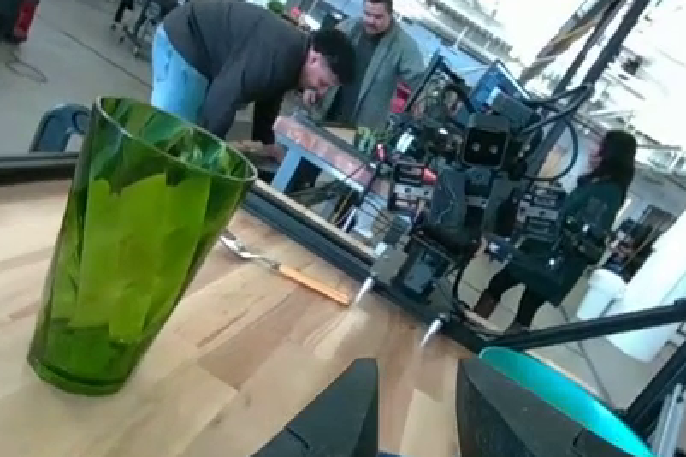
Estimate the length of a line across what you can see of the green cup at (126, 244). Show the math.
Real size: about 17.2 cm
Edge pixels: (60, 386), (183, 122)
Apparent size = sqrt((183 - 60)^2 + (386 - 122)^2) = 291 px
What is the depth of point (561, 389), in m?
0.76
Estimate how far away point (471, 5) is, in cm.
457.4
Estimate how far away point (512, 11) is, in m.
4.46
